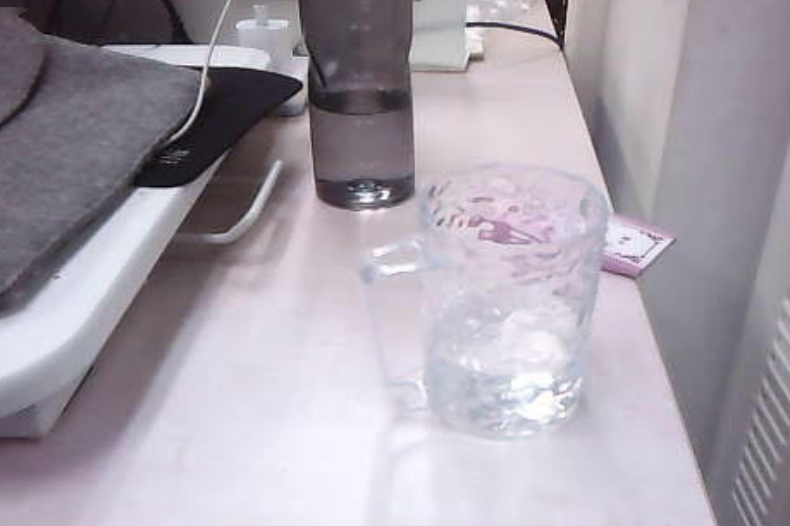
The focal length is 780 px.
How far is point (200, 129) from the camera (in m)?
0.485
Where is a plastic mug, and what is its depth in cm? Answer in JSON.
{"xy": [513, 298], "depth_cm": 30.0}
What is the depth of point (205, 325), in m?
0.414
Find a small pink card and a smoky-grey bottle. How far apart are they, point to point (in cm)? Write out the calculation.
Small pink card: at (635, 246), depth ≈ 47.4 cm
Smoky-grey bottle: at (360, 40), depth ≈ 47.7 cm
Offset in the image plane ≈ 20.9 cm
Depth offset = 47.7 - 47.4 = 0.3 cm
Total distance = √(offset in the image plane² + depth offset²) = √(20.9² + 0.3²) = 20.9 cm
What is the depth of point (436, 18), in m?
0.781
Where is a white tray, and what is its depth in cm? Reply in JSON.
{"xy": [18, 349], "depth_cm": 29.8}
